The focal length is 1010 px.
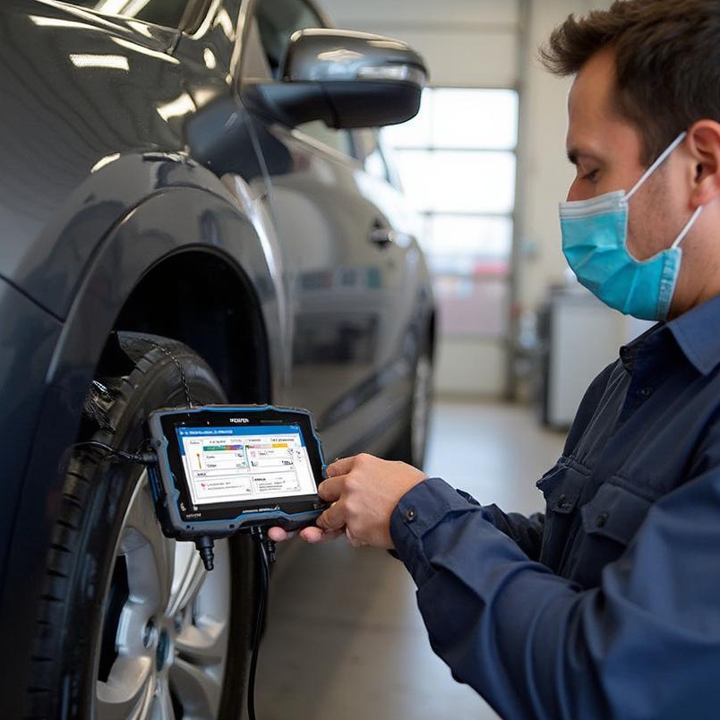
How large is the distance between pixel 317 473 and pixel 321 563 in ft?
6.68

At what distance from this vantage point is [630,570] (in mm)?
751

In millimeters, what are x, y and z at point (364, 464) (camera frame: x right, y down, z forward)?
(4, 102, 984)

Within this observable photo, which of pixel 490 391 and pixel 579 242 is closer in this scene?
pixel 579 242

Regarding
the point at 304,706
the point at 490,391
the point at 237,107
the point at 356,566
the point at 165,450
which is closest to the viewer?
the point at 165,450

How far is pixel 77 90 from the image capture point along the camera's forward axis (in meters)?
1.04

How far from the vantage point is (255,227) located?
5.00ft

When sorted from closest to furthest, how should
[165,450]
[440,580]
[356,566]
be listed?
[440,580] → [165,450] → [356,566]

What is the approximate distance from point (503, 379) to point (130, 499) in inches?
315

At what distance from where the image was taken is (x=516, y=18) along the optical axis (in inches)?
344

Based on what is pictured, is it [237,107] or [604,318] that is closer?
[237,107]

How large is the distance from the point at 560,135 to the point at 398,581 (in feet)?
21.2

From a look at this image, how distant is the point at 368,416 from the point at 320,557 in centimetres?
85

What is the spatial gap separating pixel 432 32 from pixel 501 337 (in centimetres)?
273

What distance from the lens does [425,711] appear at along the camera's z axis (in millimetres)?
2038

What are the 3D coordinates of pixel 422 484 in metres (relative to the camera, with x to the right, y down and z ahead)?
(0.06, 0.11, 0.92)

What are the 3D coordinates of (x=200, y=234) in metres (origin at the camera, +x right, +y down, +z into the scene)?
(-0.20, -0.16, 1.27)

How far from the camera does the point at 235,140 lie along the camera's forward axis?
4.97ft

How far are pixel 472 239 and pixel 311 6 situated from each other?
21.6ft

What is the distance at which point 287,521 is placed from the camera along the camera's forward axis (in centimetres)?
105

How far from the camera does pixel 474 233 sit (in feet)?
29.3

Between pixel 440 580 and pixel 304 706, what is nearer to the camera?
pixel 440 580

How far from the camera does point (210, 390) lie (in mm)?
1300
